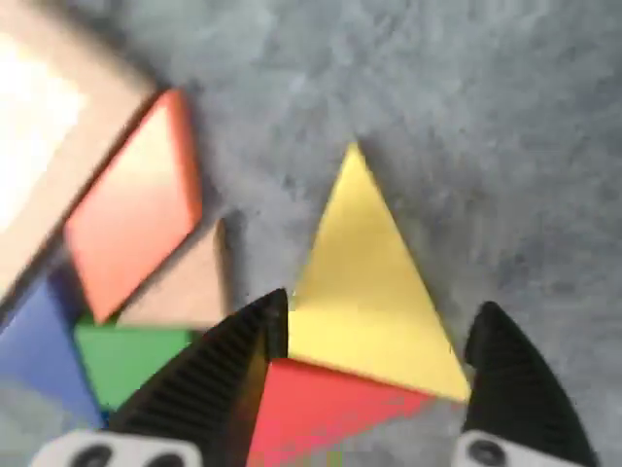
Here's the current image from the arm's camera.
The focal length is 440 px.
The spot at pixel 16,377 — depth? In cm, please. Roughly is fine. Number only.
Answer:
15
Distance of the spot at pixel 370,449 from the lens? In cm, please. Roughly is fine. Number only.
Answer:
17
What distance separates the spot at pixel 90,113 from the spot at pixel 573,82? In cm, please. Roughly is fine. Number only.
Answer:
11
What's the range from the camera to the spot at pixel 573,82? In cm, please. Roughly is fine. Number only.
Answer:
10
